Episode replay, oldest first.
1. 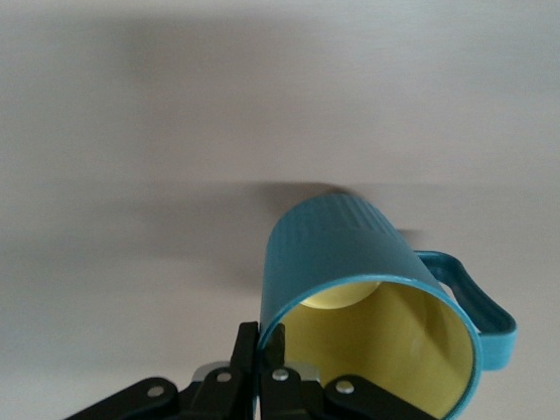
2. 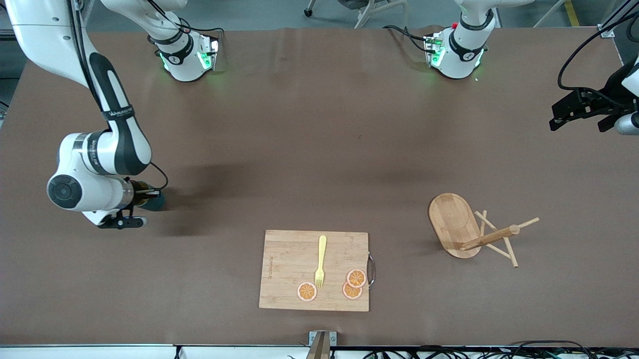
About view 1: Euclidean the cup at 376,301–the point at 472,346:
8.8 centimetres
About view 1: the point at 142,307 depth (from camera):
26.5 centimetres
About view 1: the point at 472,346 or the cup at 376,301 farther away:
The cup at 376,301
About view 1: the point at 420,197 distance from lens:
22.9 centimetres
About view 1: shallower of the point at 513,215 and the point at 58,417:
The point at 513,215
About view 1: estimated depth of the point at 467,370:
14.7 centimetres
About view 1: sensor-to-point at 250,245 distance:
24.3 centimetres
